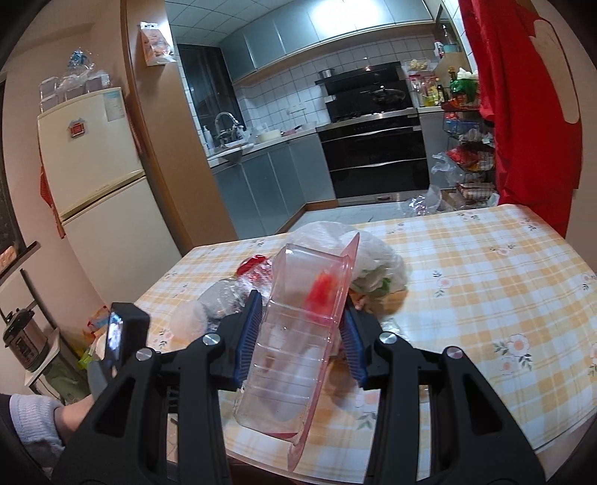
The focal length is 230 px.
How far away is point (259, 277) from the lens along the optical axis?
38.7cm

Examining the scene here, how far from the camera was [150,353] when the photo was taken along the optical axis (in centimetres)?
6.4

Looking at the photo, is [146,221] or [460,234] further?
[146,221]

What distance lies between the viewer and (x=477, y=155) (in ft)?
3.134

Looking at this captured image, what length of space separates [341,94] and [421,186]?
47.66 inches

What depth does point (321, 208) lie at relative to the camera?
2260mm

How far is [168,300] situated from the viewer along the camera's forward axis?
553 mm

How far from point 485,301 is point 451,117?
1.179m

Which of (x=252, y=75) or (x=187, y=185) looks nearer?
(x=187, y=185)

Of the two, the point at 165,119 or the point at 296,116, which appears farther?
the point at 296,116

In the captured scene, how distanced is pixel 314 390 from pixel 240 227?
4.700ft

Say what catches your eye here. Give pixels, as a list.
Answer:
- clear pink-rimmed plastic tray [299,328]
- red garment [522,112]

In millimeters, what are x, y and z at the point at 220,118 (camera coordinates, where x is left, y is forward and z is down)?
(728, 1827, -1113)

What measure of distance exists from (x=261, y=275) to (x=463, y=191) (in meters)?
1.345

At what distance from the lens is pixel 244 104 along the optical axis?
94.16 inches

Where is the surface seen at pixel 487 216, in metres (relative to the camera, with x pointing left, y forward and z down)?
(-0.486, 0.444, -0.059)

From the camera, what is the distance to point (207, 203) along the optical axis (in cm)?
113.3

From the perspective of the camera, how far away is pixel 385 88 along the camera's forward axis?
1.493 m
